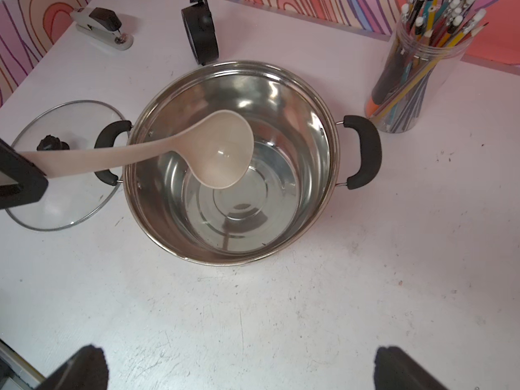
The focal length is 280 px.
Operator: tool tip to the pencil cup at pixel [413, 70], distance please
In inches, please. Just the number.
Robot: 15.4
